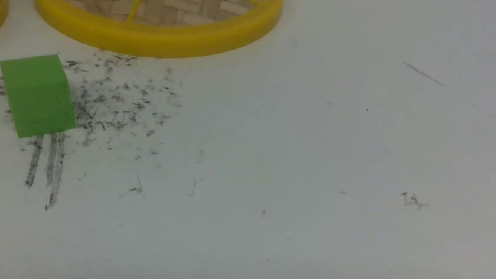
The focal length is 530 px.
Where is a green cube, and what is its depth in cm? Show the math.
Pixel: (38, 88)
Edge pixels: (30, 57), (47, 133)
Apparent span = sqrt((47 - 30)**2 + (133 - 57)**2) = 78 px
True span ~ 4.6 cm
Depth = focal length * true span / apparent span = 530 * 4.6 / 78 = 31.3 cm
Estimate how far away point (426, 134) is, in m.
0.362
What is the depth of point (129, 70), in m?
0.391
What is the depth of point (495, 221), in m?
0.306
